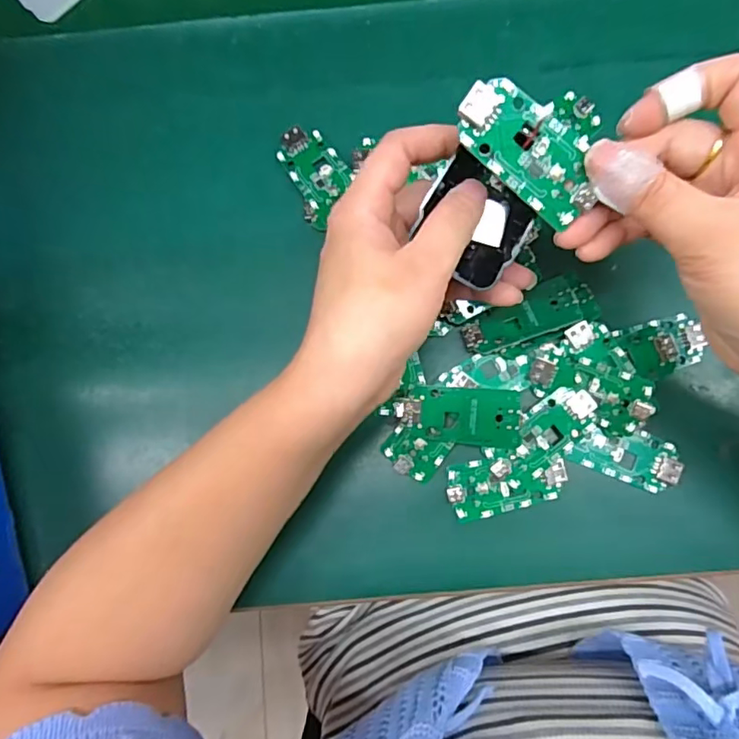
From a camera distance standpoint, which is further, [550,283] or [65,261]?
[65,261]

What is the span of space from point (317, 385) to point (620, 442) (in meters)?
0.175

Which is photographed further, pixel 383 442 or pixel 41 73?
pixel 41 73

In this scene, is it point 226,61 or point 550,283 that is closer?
point 550,283

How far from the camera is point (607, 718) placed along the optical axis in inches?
8.73

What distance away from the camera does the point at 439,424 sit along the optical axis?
0.295 m

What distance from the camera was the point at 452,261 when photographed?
0.222 meters

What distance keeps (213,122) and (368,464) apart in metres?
0.225

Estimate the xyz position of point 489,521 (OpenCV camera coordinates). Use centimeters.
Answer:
(6.7, 8.4, 29.5)

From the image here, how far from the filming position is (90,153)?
1.145ft

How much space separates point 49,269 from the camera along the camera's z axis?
34.4 cm

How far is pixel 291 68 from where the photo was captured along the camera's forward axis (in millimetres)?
343

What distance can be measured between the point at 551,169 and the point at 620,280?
112 millimetres

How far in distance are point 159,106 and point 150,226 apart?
0.074 m

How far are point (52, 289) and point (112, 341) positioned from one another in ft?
0.152

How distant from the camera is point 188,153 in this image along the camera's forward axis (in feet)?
1.134

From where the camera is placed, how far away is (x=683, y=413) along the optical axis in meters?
0.301

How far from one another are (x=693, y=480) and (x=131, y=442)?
32.0 centimetres

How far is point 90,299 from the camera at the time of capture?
1.117 ft

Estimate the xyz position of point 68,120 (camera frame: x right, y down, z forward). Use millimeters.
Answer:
(-176, -147, 353)

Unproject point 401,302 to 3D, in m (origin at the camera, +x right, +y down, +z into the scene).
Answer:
(0.014, -0.026, 0.216)
